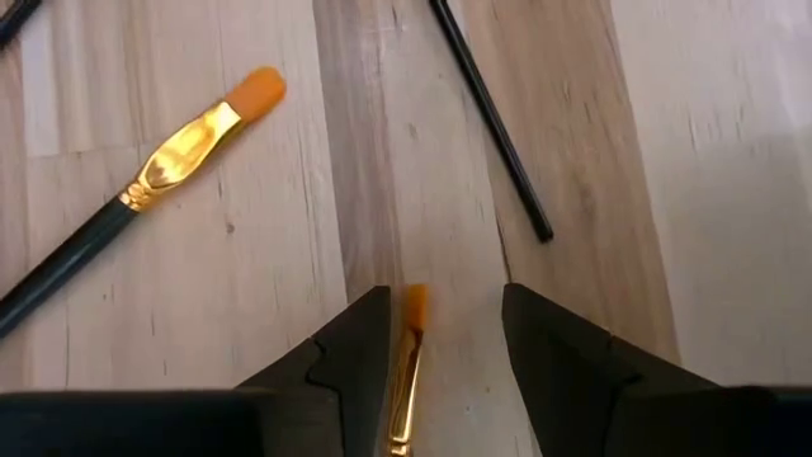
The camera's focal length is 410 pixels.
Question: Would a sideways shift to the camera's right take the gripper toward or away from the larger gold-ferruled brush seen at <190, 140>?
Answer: Away from.

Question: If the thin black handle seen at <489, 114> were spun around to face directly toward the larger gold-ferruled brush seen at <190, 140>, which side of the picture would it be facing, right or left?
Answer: Left.

